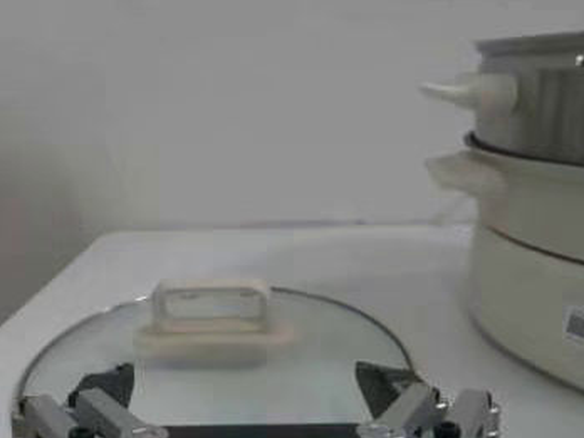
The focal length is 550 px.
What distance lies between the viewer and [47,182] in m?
0.736

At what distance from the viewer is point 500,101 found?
378 millimetres

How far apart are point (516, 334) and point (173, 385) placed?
9.37 inches

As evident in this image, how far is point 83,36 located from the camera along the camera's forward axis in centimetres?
68.9

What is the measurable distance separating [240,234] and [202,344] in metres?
0.306

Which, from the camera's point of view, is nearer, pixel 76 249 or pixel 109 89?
pixel 109 89

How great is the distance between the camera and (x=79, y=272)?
59.8cm

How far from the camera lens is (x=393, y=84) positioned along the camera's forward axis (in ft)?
2.325

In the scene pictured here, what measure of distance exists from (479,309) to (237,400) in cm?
20.2

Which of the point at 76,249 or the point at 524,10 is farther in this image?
the point at 76,249

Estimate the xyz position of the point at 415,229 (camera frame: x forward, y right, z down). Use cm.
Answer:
(72.4, 15.2, 1.4)

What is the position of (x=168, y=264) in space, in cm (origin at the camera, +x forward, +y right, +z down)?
(61.8, -14.2, 5.2)

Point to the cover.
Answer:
(213, 346)

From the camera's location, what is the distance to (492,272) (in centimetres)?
41.5

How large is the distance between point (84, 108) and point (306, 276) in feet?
1.247

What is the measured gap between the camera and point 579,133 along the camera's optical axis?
33.6 centimetres

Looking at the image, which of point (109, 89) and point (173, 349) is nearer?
point (173, 349)

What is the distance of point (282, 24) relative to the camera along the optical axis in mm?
689
